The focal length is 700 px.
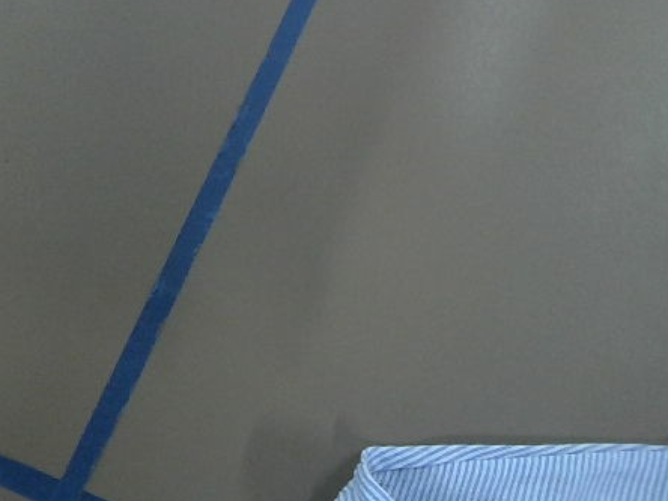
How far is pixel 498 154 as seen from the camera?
287 mm

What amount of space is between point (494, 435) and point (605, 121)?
0.450 feet

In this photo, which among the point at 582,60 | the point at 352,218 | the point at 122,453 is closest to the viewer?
the point at 122,453

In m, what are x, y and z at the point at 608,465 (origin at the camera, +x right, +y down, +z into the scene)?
(0.101, 0.080, 0.264)

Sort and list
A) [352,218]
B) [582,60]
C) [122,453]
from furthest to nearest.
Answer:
1. [582,60]
2. [352,218]
3. [122,453]

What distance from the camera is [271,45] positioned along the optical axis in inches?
11.43

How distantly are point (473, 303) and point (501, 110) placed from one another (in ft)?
0.27

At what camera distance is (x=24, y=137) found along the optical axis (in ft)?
0.90

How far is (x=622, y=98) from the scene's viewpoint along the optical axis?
0.974 ft

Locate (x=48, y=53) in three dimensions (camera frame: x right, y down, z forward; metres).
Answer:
(-0.117, -0.081, 0.282)

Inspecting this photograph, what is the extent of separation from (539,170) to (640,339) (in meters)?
0.08

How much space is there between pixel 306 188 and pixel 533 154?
0.09 m

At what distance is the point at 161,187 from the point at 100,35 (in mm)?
72

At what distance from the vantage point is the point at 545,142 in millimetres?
290

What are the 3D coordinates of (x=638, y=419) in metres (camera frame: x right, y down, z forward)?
(0.114, 0.063, 0.268)

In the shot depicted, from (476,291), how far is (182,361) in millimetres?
115

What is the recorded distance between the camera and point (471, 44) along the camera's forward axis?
0.30 metres

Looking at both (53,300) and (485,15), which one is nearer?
(53,300)

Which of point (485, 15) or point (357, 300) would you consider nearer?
point (357, 300)

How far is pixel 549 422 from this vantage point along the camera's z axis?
265 millimetres

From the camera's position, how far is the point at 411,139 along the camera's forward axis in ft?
0.94

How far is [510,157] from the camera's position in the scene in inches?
11.30

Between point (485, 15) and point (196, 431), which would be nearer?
point (196, 431)
